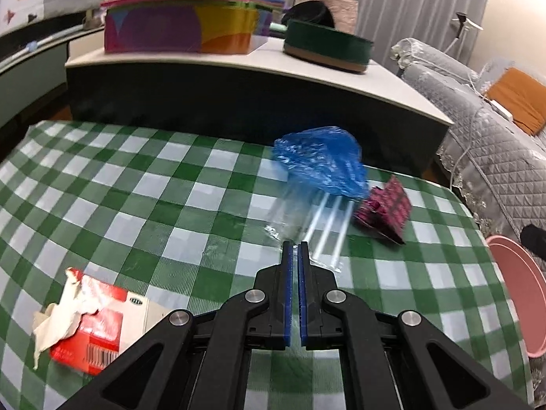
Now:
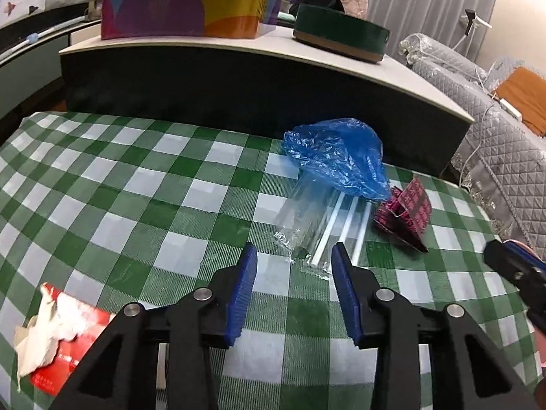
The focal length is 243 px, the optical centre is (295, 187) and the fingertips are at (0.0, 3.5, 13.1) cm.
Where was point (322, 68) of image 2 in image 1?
[308, 81]
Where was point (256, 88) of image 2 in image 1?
[249, 100]
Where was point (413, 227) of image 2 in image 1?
[390, 222]
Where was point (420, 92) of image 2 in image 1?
[400, 100]
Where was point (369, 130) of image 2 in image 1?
[349, 136]
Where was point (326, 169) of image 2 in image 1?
[311, 172]
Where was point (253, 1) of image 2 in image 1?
[245, 20]
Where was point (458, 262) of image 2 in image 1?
[437, 254]
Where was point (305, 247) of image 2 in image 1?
[293, 239]
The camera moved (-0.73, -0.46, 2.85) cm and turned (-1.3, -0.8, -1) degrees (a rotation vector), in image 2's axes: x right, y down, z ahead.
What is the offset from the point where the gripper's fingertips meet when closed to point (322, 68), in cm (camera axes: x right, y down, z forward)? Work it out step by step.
Same point in image 1: (308, 81)
Lens distortion: too large to triangulate
Depth ≈ 21.9 cm
Right of the camera ≈ 2.7 cm
Down from the camera ≈ -11.9 cm
From the fingertips = (right, down, depth) − fingertips = (2.7, -11.9, 21.9) − (0.0, 3.5, 13.1) = (2.7, -15.4, 8.8) cm
Between the fingers? no
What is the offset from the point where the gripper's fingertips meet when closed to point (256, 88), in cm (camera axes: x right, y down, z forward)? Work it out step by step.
Same point in image 1: (249, 100)
Lens distortion: small
With the camera's turn undone = (249, 100) rotated by (1.3, 0.8, 1) degrees = (254, 93)
Parallax in y = 93 − 88 = 5 px, too small to triangulate
Depth ≈ 23.4 cm
Right of the camera ≈ -4.1 cm
Down from the camera ≈ -10.3 cm
From the fingertips = (right, down, depth) − fingertips = (-4.1, -10.3, 23.4) − (0.0, 3.5, 13.1) = (-4.1, -13.8, 10.3) cm
Between the fingers? no
